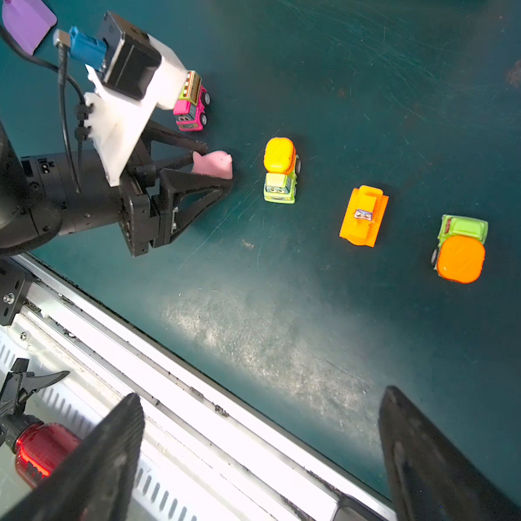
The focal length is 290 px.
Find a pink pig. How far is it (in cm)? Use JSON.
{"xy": [212, 163], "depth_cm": 28.6}
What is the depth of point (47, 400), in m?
0.340
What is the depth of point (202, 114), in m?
0.315
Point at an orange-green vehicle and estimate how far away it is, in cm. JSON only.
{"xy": [282, 161], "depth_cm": 25.2}
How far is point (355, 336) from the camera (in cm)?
24.8
